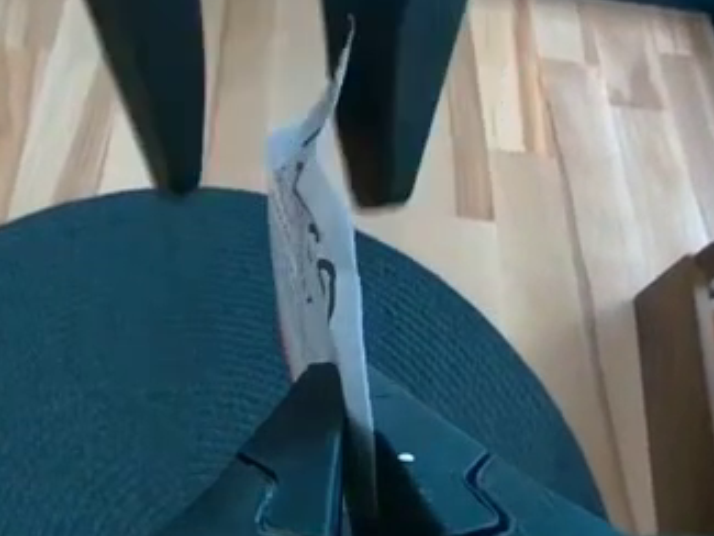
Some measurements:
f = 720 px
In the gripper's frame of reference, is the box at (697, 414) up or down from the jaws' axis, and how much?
You'd move 11.6 cm down.
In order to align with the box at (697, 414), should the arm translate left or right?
Confirmed: right.
